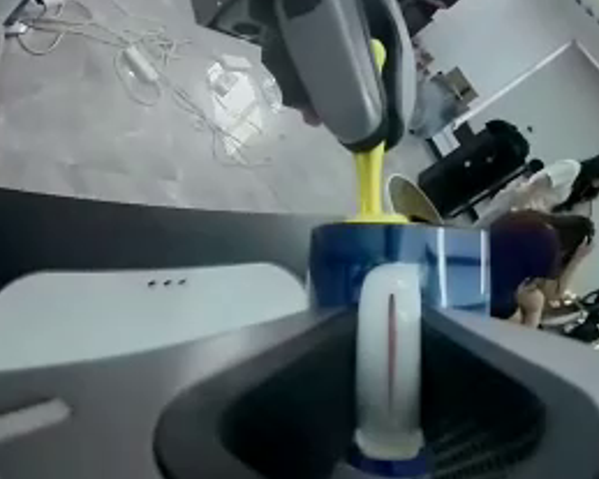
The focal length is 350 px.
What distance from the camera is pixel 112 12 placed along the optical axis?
1.595 m

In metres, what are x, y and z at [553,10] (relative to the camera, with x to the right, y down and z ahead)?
(3.490, -3.093, 3.276)

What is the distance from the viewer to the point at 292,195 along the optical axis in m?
2.108

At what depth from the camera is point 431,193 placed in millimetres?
3459

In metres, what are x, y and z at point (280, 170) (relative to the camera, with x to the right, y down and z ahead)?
(-0.119, -0.411, 2.120)

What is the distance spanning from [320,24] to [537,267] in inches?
73.30

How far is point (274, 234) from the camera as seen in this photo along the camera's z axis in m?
0.601

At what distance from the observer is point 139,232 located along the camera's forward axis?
0.424m

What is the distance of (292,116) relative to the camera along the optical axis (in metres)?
2.484

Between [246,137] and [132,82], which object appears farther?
[246,137]

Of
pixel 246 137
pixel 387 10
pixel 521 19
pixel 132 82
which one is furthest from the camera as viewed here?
pixel 521 19

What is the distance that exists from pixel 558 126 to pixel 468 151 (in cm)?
178.0

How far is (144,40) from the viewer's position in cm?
171.7

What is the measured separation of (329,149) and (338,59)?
8.566 feet

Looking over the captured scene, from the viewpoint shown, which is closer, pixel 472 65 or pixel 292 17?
pixel 292 17

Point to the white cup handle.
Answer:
(389, 352)

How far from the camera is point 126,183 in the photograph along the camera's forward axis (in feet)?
4.562

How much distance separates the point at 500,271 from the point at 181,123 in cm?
181.1
